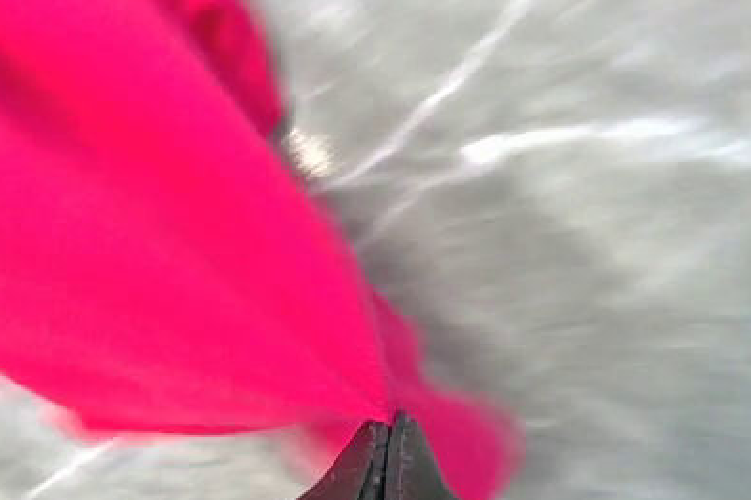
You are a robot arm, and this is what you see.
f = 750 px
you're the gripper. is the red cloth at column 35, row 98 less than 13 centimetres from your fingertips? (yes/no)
no
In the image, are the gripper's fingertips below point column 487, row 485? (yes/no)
no
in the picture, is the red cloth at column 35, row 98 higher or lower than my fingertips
higher
